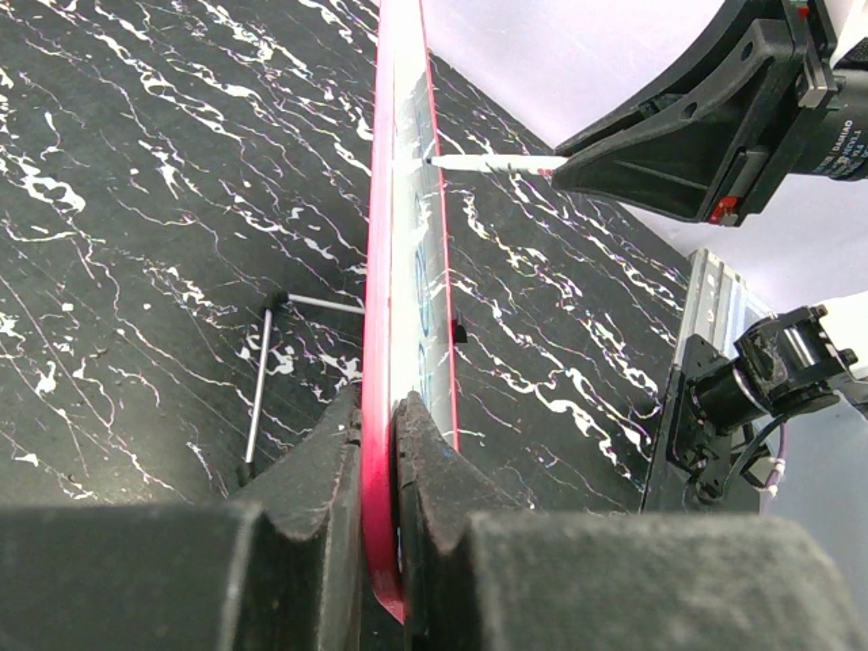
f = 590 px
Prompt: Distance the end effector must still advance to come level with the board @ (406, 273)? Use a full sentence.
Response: The axial distance from the jaws to the board @ (406, 273) is 25 millimetres.

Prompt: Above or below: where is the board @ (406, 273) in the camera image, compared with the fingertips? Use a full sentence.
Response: In the camera image, the board @ (406, 273) is above the fingertips.

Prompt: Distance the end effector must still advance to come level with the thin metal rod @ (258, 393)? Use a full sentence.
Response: The axial distance from the jaws to the thin metal rod @ (258, 393) is 142 millimetres.

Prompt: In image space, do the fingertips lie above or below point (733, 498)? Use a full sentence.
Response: The fingertips appear above point (733, 498) in the shot.

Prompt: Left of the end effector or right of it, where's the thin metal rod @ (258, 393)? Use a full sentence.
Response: Relative to my fingers, the thin metal rod @ (258, 393) is on my left.

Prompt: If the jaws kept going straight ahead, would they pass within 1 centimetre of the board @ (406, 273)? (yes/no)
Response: No.

